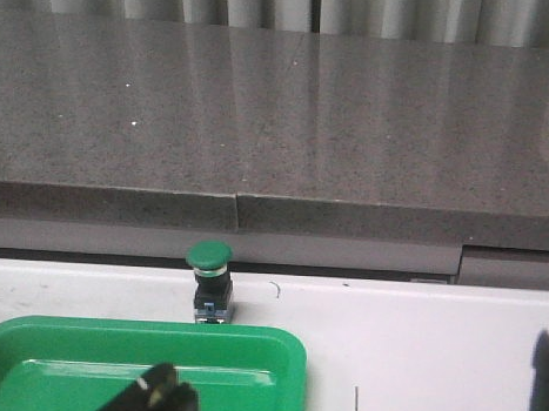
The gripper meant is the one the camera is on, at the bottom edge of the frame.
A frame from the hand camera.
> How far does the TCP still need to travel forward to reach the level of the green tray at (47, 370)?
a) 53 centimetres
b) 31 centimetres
b)
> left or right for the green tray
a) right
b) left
b)
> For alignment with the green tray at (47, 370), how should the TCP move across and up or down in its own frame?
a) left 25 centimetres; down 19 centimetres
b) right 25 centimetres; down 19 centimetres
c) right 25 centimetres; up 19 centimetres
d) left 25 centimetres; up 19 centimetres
a)
